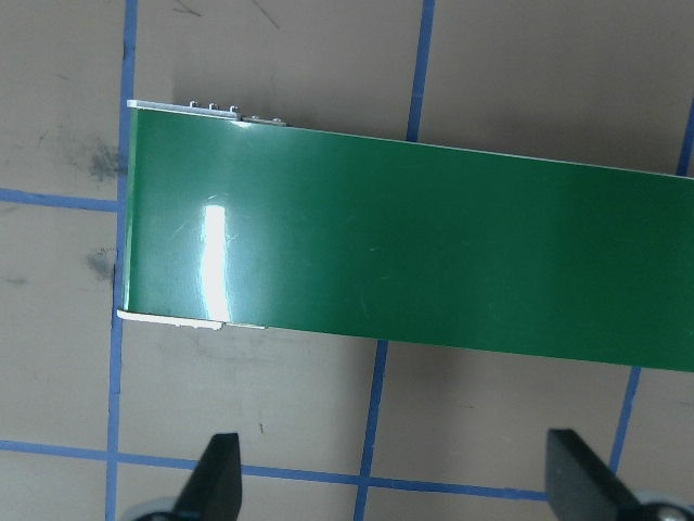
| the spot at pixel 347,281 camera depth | 15.1 in |
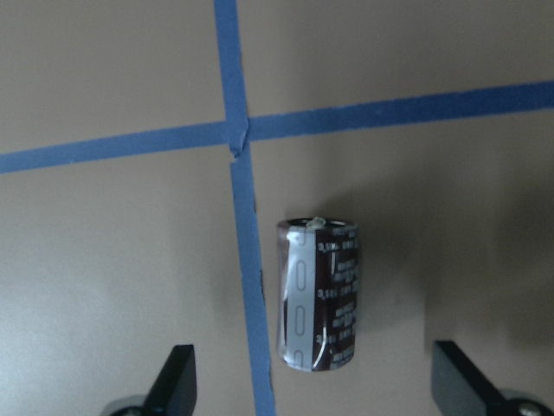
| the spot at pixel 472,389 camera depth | 4.5 in |
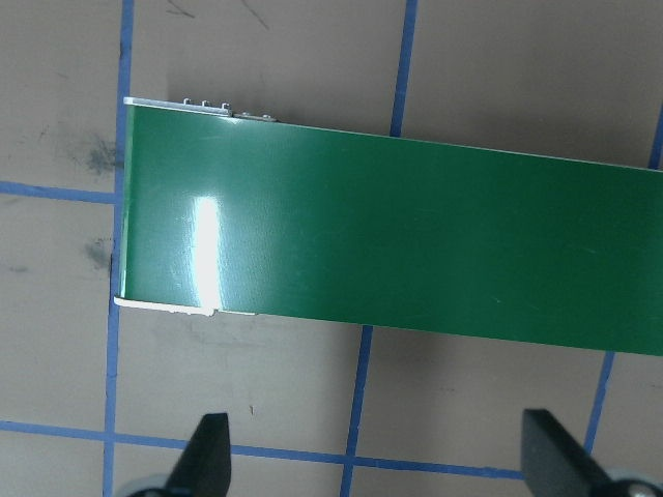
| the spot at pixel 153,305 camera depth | 15.0 in |
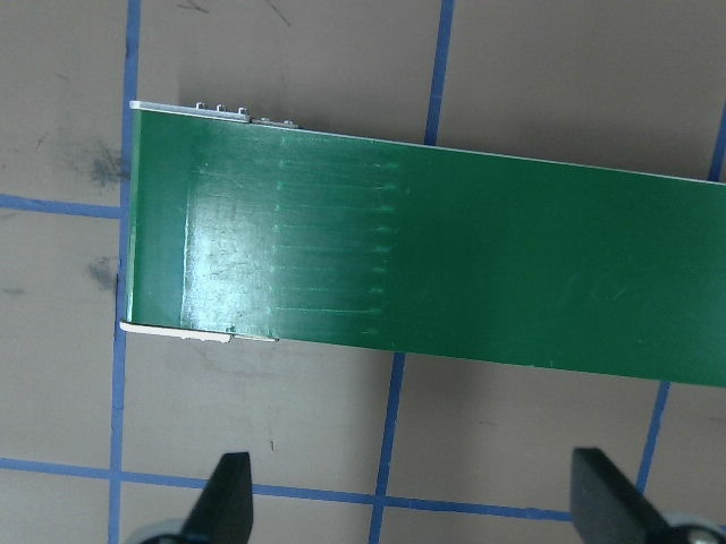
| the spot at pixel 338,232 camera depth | 14.7 in |
